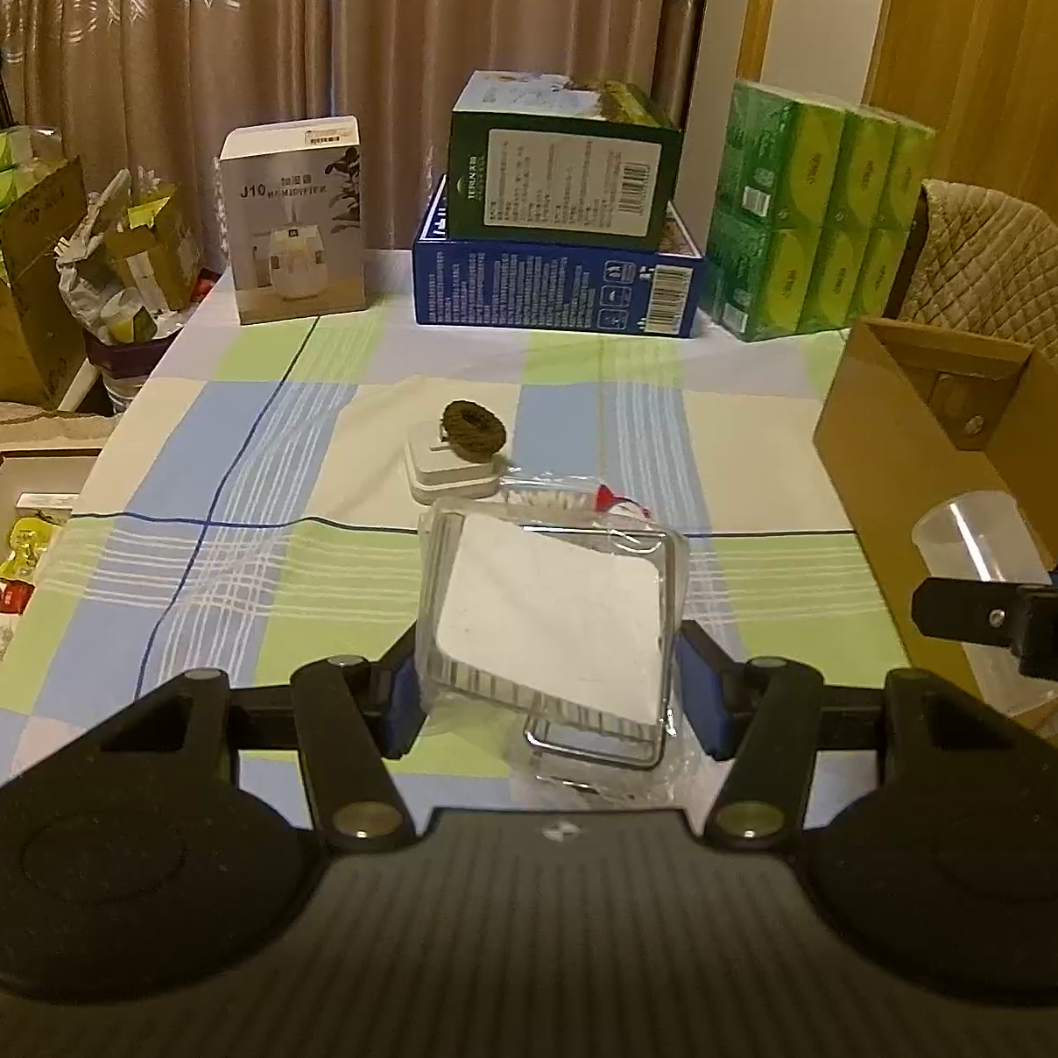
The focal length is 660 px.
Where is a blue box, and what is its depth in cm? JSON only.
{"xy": [462, 281], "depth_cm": 59.5}
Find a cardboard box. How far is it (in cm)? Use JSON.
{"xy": [959, 403], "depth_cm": 51.5}
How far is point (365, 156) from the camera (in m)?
1.400
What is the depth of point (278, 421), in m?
0.498
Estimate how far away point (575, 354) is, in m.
0.598
